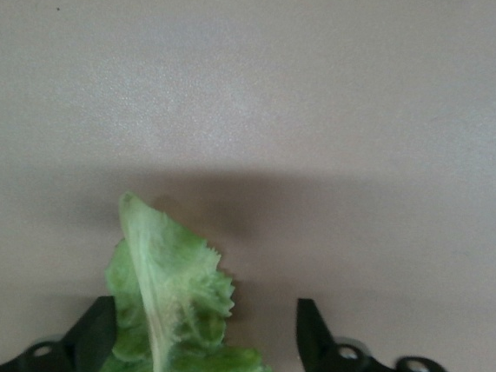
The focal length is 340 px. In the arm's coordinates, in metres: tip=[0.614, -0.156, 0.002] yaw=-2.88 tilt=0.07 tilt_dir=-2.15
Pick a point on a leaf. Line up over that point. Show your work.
Leaf: at (172, 323)
Where the gripper would land: (209, 309)
Offset right in the image ≈ -0.015 m
Offset up in the image ≈ 0.001 m
Image right, in the arm's axes = (cos(yaw), sin(yaw)) = (cos(-2.88), sin(-2.88)) = (-0.966, -0.259)
Image up, in the arm's axes = (-sin(yaw), cos(yaw)) = (0.259, -0.966)
Move = offset right · image right + offset up · image up = -0.015 · (-0.966, -0.259) + 0.001 · (0.259, -0.966) = (0.015, 0.003) m
Goal = tip + move = (0.614, -0.156) + (0.015, 0.003) = (0.629, -0.153) m
Length of the move = √(0.015² + 0.003²) = 0.015 m
Lined up before the move (within 0.02 m)? 0.015 < 0.02, so yes
